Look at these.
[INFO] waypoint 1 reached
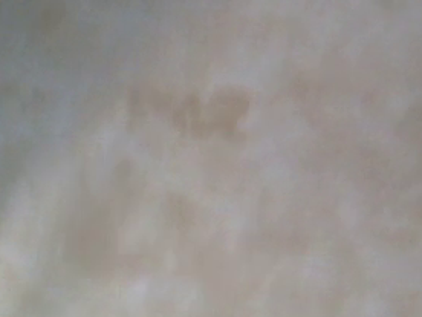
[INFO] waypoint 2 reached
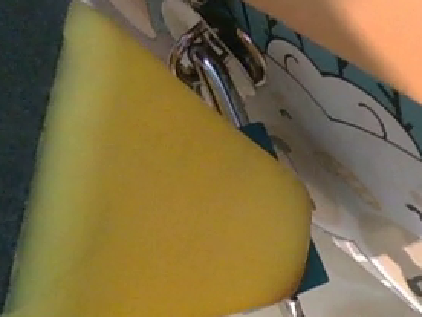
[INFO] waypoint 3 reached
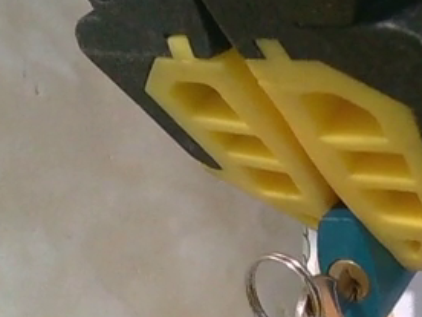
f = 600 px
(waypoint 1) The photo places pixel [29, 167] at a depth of 36.4 centimetres.
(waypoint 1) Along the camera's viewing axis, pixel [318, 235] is 27.1 centimetres out.
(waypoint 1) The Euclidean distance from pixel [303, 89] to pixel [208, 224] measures 8.1 centimetres.
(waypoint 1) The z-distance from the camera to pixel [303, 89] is 29.4 centimetres.
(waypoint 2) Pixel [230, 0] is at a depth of 8.4 centimetres.
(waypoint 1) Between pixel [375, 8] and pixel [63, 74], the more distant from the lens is pixel [63, 74].
